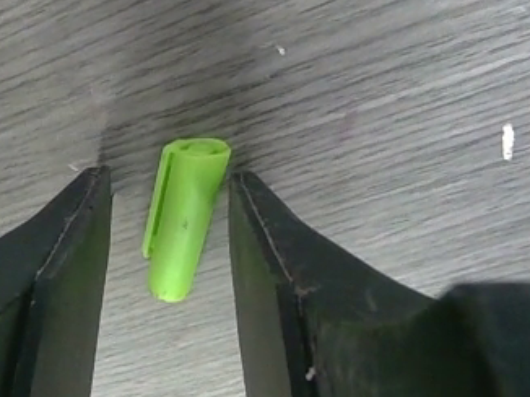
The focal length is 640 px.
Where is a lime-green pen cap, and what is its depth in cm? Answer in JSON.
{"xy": [184, 220], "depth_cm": 14.1}
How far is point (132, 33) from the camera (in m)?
0.139
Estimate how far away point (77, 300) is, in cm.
9.4
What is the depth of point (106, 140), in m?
0.149
